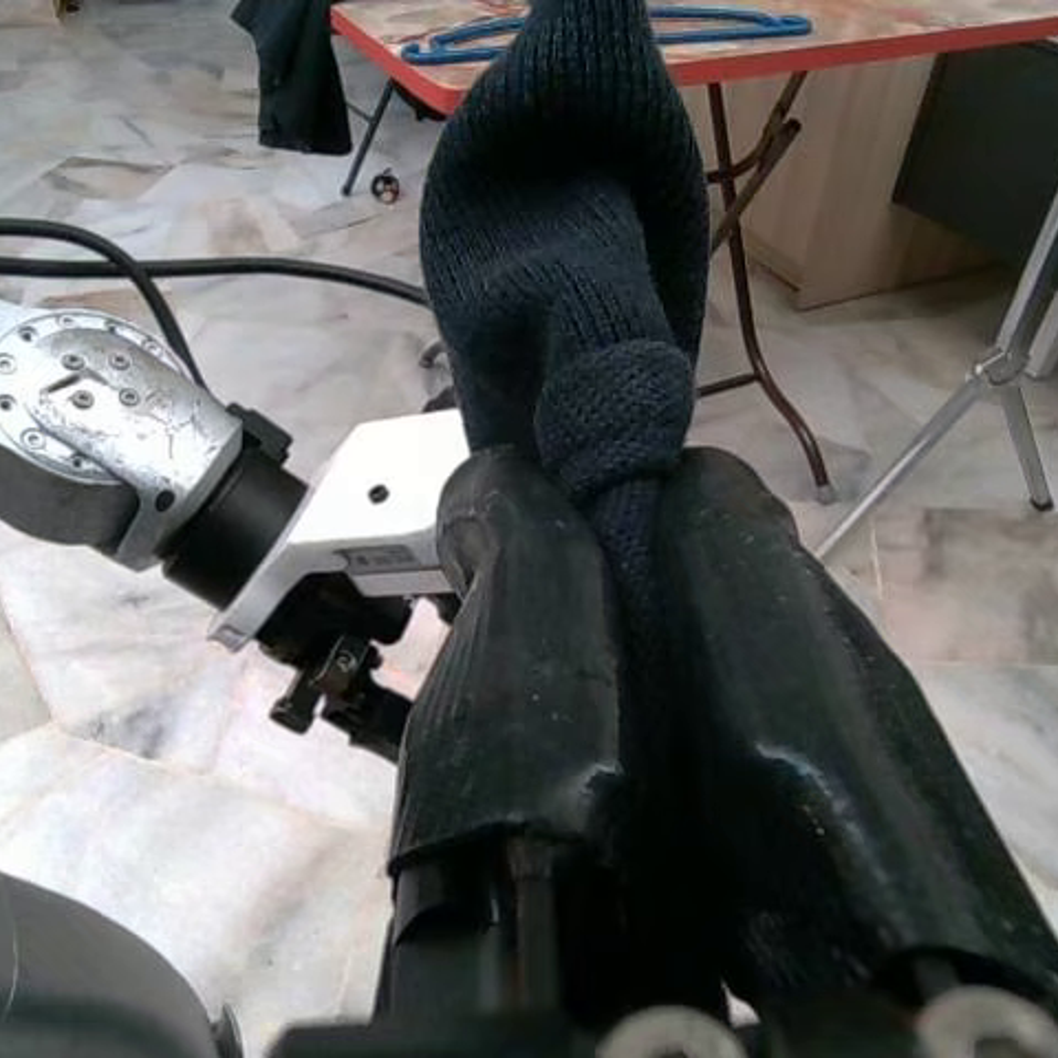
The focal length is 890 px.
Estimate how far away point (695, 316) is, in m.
0.111
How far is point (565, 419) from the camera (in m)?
0.083
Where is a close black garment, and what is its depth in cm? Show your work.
Location: (300, 89)
Edges: (260, 82), (339, 69)
Span in pixels = √((339 - 260)² + (82 - 69)²) = 80 px
Actual span ≈ 8.0 cm
Depth = focal length · actual span / span in pixels = 890 · 8.0 / 80 = 89.0 cm
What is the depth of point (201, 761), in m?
1.015
